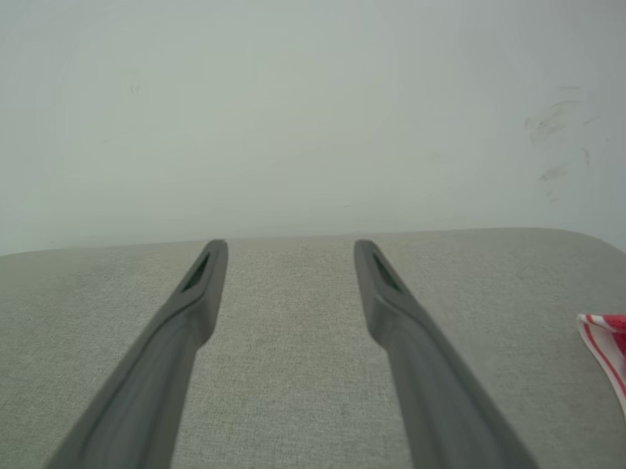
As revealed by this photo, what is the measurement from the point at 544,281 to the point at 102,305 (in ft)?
1.640

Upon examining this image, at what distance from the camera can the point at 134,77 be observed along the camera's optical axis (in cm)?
56.8

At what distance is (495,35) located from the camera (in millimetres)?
504

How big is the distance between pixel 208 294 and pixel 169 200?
662 mm

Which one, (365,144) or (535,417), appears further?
(365,144)

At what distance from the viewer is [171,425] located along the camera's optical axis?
0.208 ft

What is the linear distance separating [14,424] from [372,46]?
0.643 meters

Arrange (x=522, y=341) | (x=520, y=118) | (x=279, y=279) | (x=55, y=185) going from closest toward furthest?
(x=522, y=341) < (x=279, y=279) < (x=520, y=118) < (x=55, y=185)

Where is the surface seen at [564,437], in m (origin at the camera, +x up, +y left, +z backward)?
(-0.129, -0.160, -0.208)

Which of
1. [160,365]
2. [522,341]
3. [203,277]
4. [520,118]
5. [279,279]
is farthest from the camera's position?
[520,118]

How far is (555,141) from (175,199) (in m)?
0.724

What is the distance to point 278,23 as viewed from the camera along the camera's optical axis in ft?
1.690

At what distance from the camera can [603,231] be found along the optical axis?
62.6cm

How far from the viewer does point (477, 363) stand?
0.260 m

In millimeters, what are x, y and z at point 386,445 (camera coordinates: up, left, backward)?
(-136, -47, -208)

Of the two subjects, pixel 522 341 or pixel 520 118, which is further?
pixel 520 118

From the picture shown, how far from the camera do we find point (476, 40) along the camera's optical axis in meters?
0.509

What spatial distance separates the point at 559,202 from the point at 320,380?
0.597 m

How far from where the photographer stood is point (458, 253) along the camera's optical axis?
41.2 centimetres

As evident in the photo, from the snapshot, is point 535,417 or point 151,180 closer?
point 535,417

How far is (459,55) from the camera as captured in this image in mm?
519

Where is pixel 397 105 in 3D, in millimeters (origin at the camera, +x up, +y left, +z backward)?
(223, -144, -559)

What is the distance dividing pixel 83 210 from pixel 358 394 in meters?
0.764
